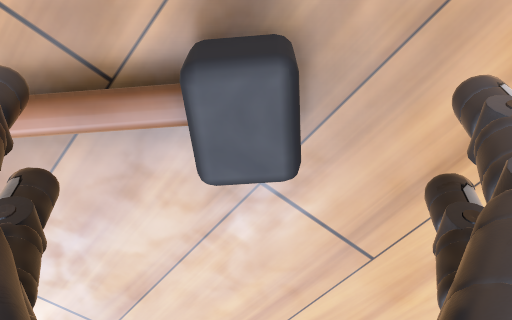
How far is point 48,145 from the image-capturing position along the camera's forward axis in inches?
8.02

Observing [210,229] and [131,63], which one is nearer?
[131,63]

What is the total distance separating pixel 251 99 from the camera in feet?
0.481

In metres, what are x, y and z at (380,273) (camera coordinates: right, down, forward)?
(0.079, 0.072, 0.253)

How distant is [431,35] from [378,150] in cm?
6.0

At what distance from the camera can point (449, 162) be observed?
208 mm

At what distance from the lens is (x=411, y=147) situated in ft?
0.667

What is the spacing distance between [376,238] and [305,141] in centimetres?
8.1

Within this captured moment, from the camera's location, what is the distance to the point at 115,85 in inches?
7.33

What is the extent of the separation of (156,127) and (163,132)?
1.9 cm

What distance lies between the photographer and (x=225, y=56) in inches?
5.74

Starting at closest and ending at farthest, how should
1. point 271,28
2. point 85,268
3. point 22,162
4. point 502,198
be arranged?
point 502,198 → point 271,28 → point 22,162 → point 85,268

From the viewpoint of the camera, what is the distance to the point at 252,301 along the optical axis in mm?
268

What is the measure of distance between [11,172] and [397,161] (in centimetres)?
20.4

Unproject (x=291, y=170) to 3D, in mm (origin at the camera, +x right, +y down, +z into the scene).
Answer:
(15, 4, 164)

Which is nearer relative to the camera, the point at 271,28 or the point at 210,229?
the point at 271,28

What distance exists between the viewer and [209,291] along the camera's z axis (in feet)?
0.862

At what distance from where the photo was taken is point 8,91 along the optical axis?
0.113 meters

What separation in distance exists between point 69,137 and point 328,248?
157 mm

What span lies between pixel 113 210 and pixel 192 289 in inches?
3.03

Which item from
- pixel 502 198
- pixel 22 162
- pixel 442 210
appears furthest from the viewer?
pixel 22 162

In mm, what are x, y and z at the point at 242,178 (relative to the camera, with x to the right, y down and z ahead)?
(-6, 8, 166)

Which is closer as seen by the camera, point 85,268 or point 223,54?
point 223,54
